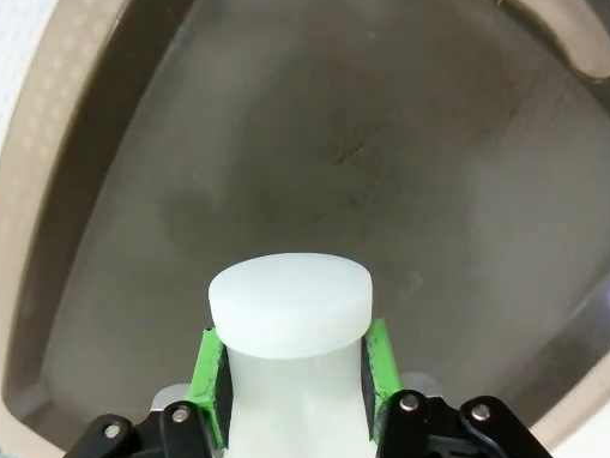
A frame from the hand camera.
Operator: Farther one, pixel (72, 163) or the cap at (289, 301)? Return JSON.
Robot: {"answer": "pixel (72, 163)"}
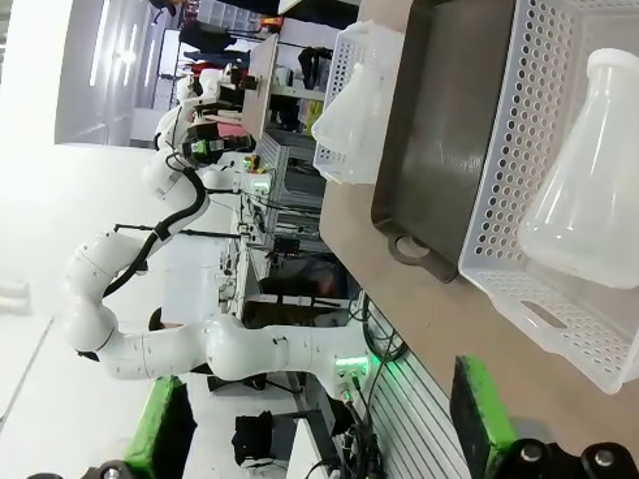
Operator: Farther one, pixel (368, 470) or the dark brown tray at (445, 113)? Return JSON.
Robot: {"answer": "pixel (368, 470)"}
